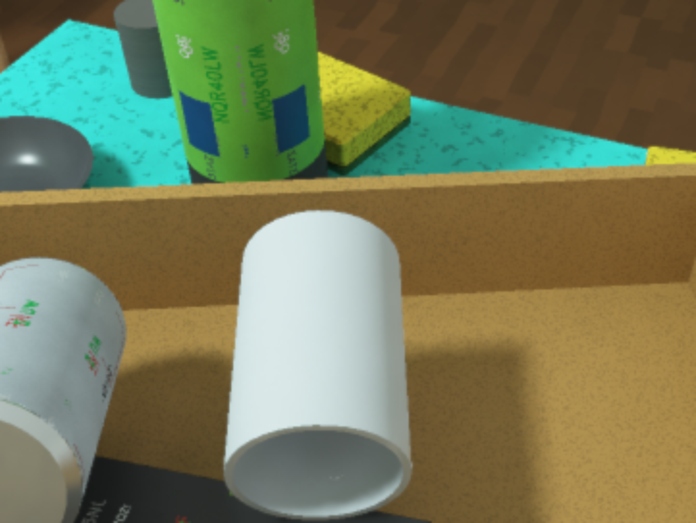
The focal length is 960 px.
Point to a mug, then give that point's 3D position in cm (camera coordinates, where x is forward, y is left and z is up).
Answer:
(319, 371), at (33.0, 1.0, -3.7)

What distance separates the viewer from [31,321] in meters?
0.354

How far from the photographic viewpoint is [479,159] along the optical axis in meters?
0.576

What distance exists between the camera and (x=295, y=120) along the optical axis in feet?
1.607

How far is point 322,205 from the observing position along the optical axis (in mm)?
450

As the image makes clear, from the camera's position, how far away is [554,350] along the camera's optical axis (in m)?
0.462

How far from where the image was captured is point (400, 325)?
371mm

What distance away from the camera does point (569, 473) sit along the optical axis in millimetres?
412
